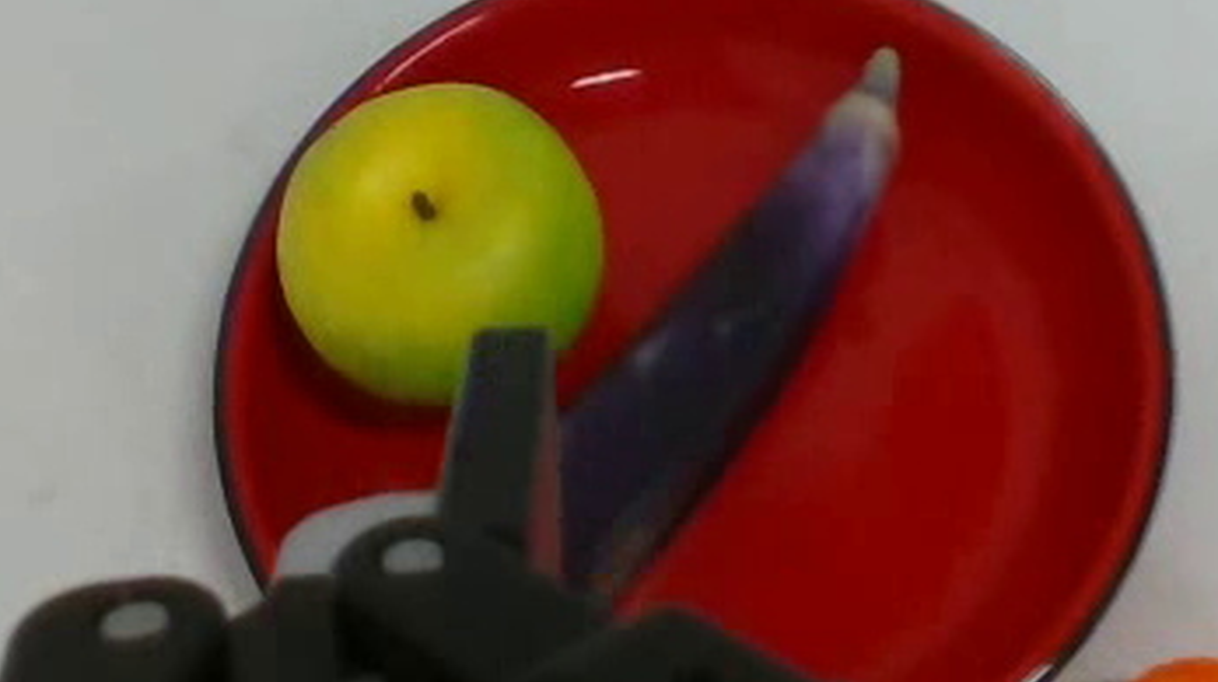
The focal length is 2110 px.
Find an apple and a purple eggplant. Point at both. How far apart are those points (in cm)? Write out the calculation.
Apple: at (439, 211), depth ≈ 53.1 cm
Purple eggplant: at (649, 438), depth ≈ 53.3 cm
Difference in the image plane ≈ 7.8 cm
Depth difference = 53.3 - 53.1 = 0.2 cm
Total distance = √(difference in the image plane² + depth difference²) = √(7.8² + 0.2²) = 7.8 cm
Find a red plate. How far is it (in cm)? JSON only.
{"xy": [922, 529], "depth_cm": 54.3}
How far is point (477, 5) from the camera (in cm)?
60.6
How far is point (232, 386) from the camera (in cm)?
54.5
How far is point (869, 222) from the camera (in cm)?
59.1
